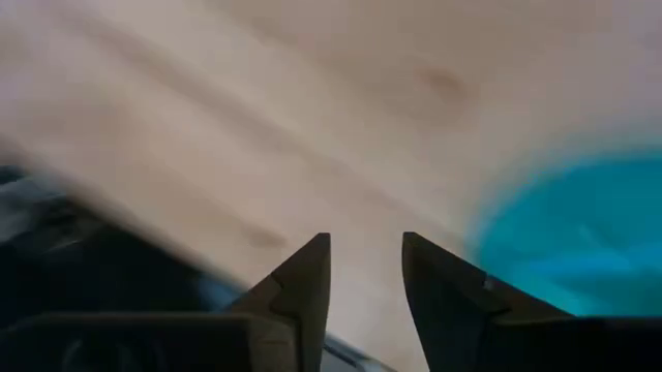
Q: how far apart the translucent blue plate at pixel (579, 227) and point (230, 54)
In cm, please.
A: Around 23 centimetres.
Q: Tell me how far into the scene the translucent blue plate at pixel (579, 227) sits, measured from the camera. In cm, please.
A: 19 centimetres.
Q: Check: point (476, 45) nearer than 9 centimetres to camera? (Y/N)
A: N.
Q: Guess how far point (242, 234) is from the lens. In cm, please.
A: 30 centimetres from the camera.
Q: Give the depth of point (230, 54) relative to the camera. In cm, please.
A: Maybe 20 centimetres.
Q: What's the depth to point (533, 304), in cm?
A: It's about 6 centimetres away.
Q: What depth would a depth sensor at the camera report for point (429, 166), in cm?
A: It's roughly 20 centimetres from the lens.
